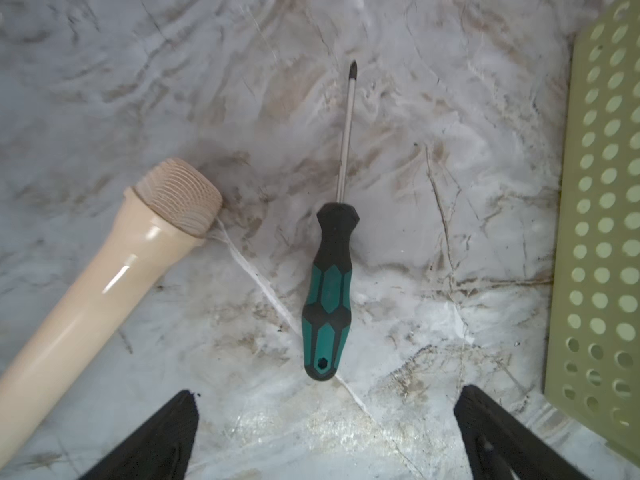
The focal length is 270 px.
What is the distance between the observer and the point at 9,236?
19.5cm

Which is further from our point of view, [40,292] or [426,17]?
[426,17]

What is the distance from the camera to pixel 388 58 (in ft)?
0.69

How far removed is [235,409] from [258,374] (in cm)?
2.8

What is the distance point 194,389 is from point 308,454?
0.09m

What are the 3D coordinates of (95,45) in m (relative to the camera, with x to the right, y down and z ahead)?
(-0.167, -0.136, 0.207)

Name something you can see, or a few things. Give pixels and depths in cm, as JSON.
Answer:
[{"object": "screwdriver", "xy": [328, 291], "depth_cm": 16.8}]

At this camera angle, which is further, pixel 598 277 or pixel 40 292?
pixel 40 292

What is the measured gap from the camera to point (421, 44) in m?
0.21

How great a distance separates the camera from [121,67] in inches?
8.11

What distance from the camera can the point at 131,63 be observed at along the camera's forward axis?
0.21 m

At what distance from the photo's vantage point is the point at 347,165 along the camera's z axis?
204mm

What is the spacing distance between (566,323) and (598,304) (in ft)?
0.08

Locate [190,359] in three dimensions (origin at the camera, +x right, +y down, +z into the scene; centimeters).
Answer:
(-9.2, 7.9, 19.2)

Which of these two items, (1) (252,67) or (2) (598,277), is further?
(1) (252,67)

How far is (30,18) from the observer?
0.681 ft

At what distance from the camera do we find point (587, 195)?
0.18 meters

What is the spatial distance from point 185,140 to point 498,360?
10.99 inches
